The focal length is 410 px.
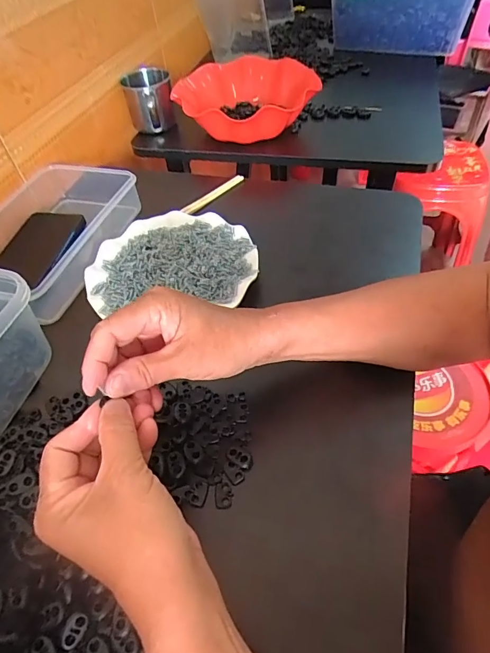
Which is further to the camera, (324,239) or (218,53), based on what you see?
(218,53)

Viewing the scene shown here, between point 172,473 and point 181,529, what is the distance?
9.6cm

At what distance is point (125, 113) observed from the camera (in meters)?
0.695

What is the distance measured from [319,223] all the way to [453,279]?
0.209 meters

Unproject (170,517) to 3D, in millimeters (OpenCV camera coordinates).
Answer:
(-40, 102, 218)

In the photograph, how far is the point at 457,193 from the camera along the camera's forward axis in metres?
1.088

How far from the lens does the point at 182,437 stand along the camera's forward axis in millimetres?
330

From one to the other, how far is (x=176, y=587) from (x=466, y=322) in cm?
27.4

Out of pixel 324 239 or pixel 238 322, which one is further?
pixel 324 239

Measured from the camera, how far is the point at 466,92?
1.783m

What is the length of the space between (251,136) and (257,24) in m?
0.655

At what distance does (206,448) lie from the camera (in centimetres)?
32.8

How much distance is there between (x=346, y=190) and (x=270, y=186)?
0.338ft

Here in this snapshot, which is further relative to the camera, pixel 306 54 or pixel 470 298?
pixel 306 54

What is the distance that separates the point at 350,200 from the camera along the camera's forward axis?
1.727 feet

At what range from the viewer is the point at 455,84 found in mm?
1745

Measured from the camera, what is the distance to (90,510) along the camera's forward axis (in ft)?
0.702

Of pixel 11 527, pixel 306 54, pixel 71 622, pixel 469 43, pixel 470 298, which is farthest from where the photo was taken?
pixel 469 43

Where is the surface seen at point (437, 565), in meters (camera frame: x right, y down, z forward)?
(0.191, 0.237, 0.405)

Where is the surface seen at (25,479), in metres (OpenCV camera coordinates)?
(-0.159, 0.111, 0.296)

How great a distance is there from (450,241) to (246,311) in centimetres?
151.9

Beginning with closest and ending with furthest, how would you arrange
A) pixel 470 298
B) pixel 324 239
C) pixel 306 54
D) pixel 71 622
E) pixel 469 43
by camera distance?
pixel 71 622, pixel 470 298, pixel 324 239, pixel 306 54, pixel 469 43

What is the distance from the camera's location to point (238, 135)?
631 mm
